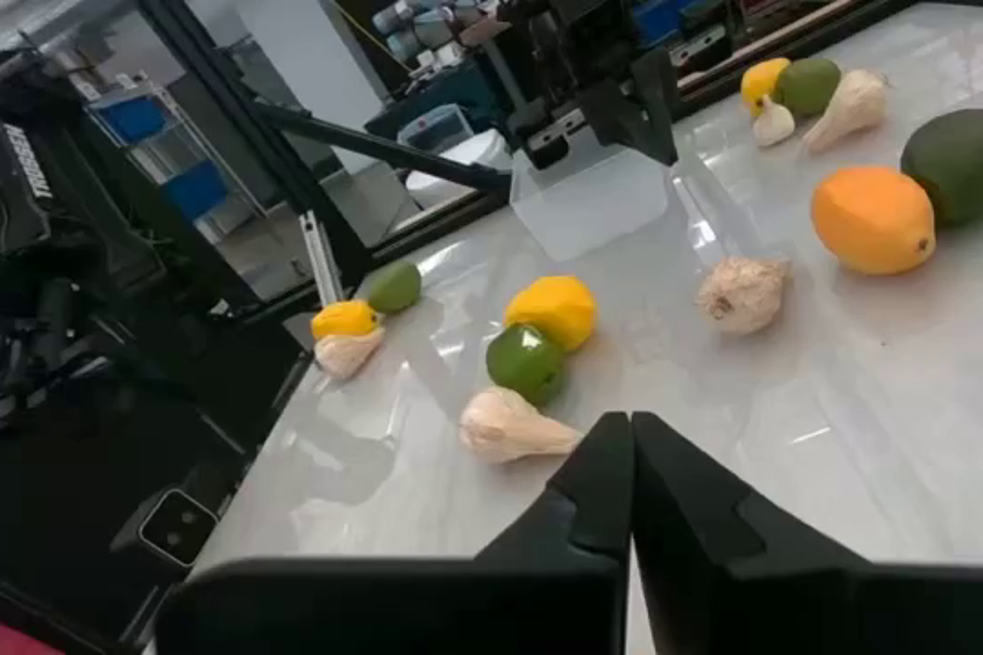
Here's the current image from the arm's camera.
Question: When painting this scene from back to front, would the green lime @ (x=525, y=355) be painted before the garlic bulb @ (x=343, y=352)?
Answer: no

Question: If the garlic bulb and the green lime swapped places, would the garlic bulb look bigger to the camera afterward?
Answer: yes

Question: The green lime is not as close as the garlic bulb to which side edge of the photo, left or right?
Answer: left

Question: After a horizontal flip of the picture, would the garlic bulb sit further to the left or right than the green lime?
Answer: right

